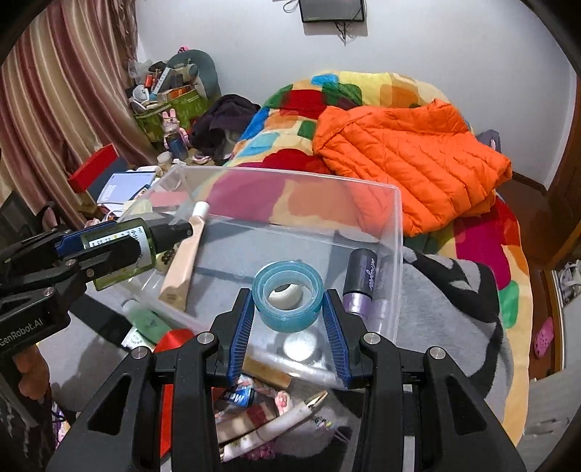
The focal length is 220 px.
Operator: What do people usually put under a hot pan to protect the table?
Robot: A trivet
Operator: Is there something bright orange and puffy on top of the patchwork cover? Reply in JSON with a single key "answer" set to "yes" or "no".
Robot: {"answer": "yes"}
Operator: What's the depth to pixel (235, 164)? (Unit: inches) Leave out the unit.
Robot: 19.8
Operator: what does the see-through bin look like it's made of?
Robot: clear plastic
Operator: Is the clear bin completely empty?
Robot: No, there are several items inside it.
